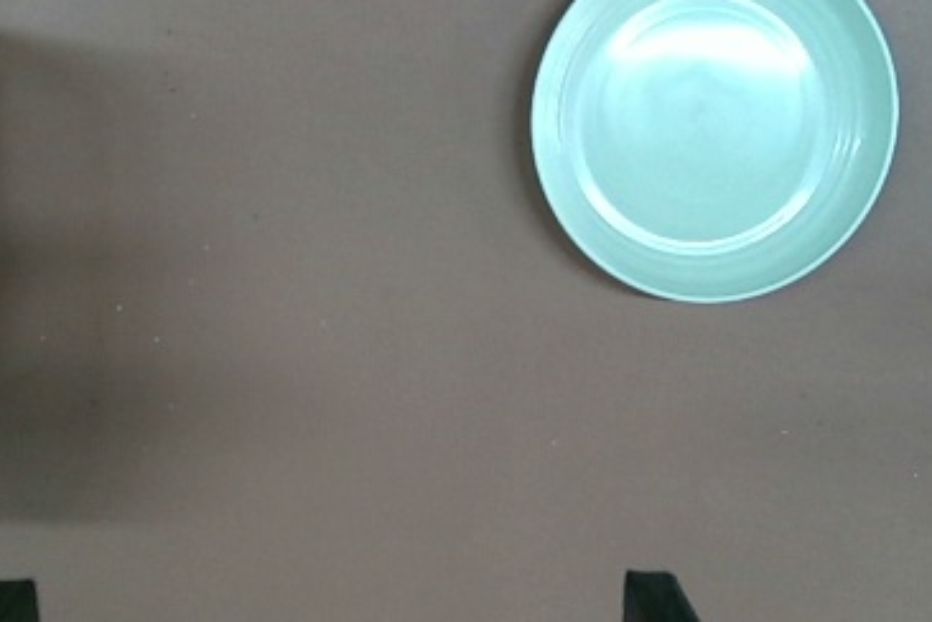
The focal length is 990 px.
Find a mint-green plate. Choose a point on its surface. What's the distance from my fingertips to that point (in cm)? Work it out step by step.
Where the fingertips would meet: pixel (338, 598), depth ~ 16.4 cm
Mint-green plate: pixel (716, 75), depth ~ 54.0 cm
Forward = object depth - fingertip depth = 54.0 - 16.4 = 37.6 cm
Right of the fingertips ~ 18.4 cm
Down from the fingertips ~ -14.4 cm
Straight-line distance = sqrt(forward**2 + right**2 + down**2) = sqrt(37.6**2 + 18.4**2 + (-14.4)**2) = 44.3 cm
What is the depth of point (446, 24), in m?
0.540
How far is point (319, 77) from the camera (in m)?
0.542
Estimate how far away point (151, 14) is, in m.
0.536
